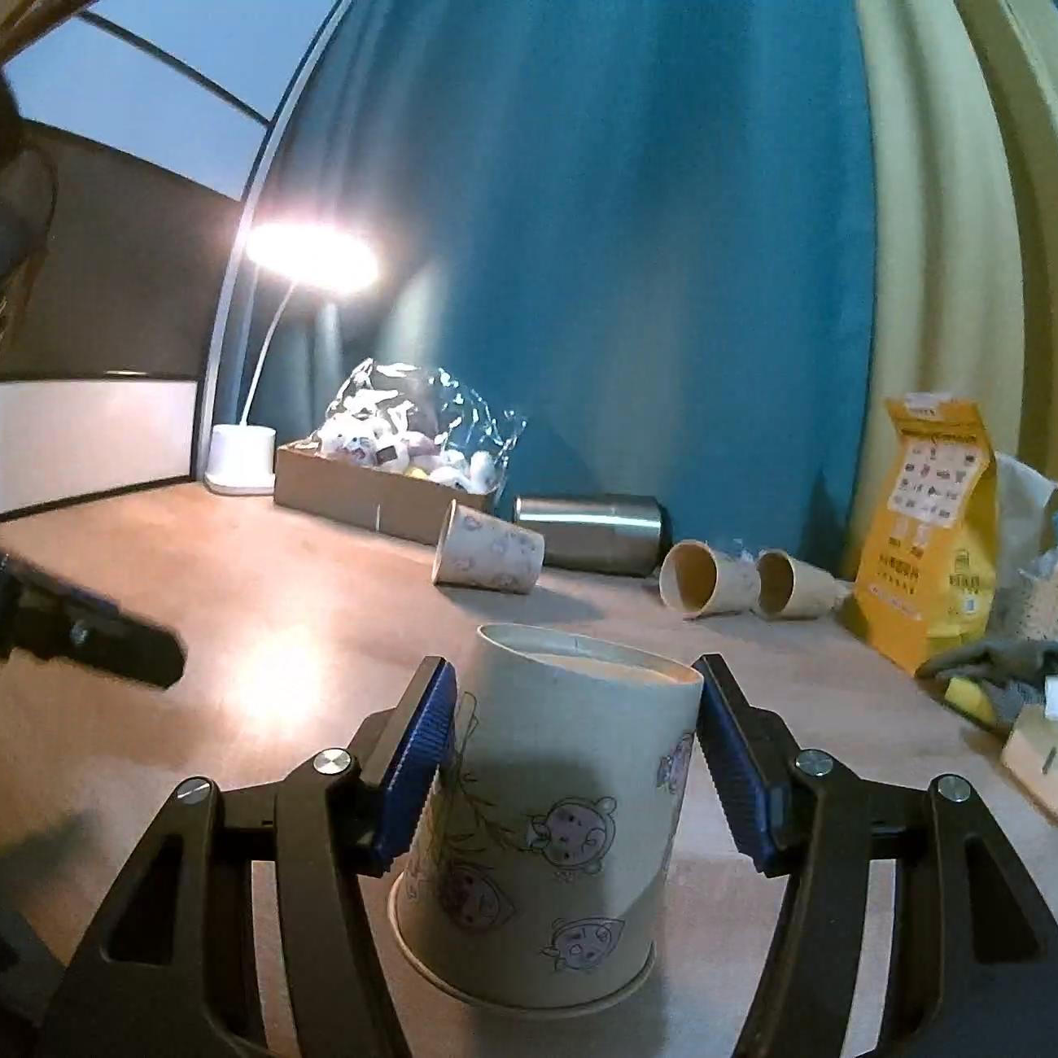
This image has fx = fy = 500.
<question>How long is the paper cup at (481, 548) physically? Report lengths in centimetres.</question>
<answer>8.7 centimeters</answer>
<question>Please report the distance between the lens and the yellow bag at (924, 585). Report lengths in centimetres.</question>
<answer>37.4 centimeters</answer>
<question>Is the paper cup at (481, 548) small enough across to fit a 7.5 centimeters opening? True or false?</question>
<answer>True</answer>
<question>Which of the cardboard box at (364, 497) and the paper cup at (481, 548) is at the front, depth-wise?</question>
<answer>The paper cup</answer>
